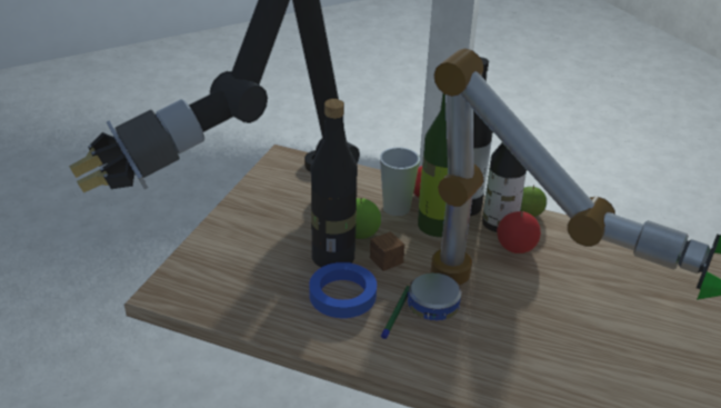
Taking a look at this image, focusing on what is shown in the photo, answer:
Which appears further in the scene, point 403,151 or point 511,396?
point 403,151

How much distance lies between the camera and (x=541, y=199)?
5.057ft

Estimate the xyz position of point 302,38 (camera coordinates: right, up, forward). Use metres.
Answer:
(-0.093, 0.267, 1.357)

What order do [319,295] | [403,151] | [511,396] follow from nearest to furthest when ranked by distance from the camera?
[511,396], [319,295], [403,151]

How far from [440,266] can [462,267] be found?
37 millimetres

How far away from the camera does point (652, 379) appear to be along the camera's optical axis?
4.089 ft

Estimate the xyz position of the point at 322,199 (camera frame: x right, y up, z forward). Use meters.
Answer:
(-0.061, 0.007, 1.352)

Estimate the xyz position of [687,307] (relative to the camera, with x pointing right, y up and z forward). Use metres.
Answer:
(0.541, -0.171, 1.379)

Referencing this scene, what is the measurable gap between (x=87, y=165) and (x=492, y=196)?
2.304 feet

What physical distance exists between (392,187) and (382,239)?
12.7 centimetres

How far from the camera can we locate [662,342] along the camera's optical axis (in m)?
1.310

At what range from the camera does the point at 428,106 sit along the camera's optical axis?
116.36 inches

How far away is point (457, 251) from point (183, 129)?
1.630 ft

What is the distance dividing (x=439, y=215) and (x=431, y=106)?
1.512 m

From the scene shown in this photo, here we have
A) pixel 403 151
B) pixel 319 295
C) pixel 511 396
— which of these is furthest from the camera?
pixel 403 151

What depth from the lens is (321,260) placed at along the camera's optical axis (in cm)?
142.8

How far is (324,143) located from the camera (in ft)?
4.332

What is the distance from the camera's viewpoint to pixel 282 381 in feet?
7.430

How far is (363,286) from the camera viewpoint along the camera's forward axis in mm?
1391

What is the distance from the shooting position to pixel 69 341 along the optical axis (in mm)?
2366

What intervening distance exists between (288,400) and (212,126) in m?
1.211

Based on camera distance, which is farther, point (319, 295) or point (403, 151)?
point (403, 151)
